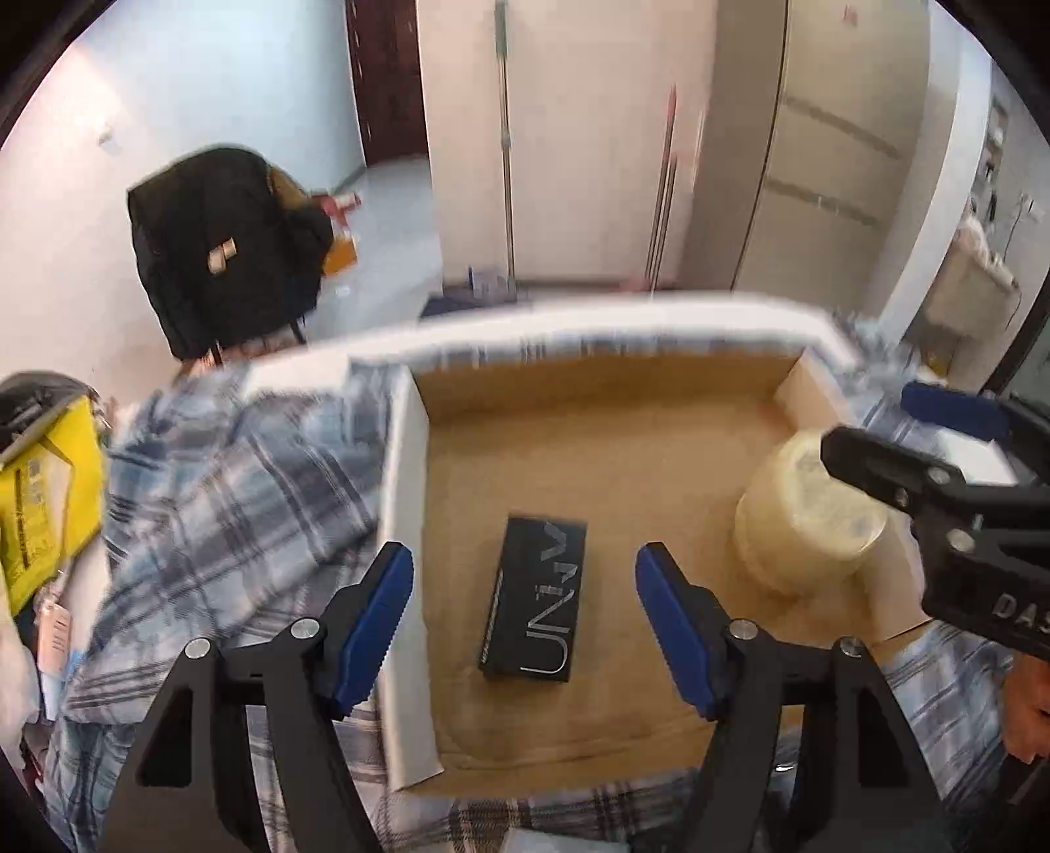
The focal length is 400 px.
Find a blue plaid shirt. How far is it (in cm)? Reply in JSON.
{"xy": [217, 499], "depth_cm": 17.9}
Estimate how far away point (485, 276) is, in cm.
150.2
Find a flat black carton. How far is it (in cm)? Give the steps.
Pixel: (534, 614)
Opposite edges: (493, 593), (579, 606)
Apparent span = √((579 − 493)² + (606 − 593)²) = 87 px
Real span ≈ 3.4 cm
Depth = focal length × real span ÷ apparent span = 400 × 3.4 ÷ 87 = 15.6 cm
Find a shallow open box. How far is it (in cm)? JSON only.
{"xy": [603, 460], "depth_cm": 20.8}
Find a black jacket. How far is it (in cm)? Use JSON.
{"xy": [217, 250], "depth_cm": 80.0}
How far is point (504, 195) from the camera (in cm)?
122.4
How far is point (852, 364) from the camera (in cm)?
26.6
